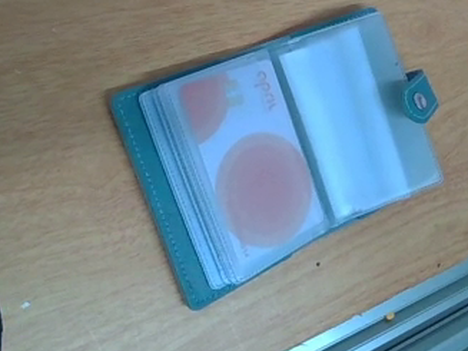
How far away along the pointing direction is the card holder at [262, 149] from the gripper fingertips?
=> 6 inches
